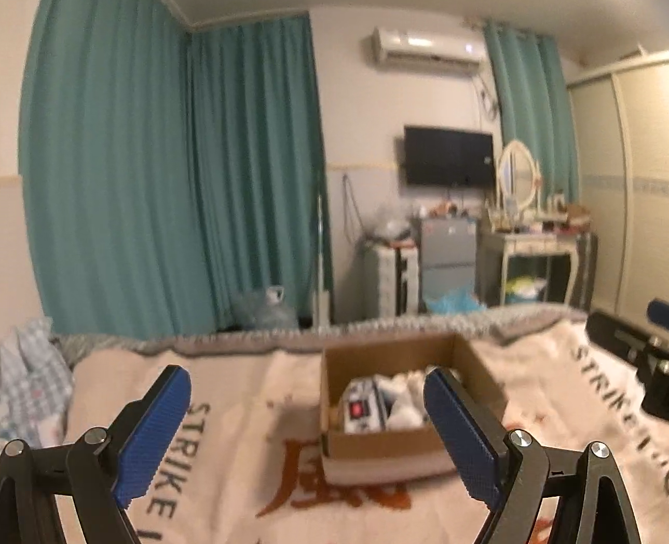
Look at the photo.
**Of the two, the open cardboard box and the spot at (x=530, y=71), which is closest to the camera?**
The open cardboard box

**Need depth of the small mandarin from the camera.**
I can't spot any small mandarin.

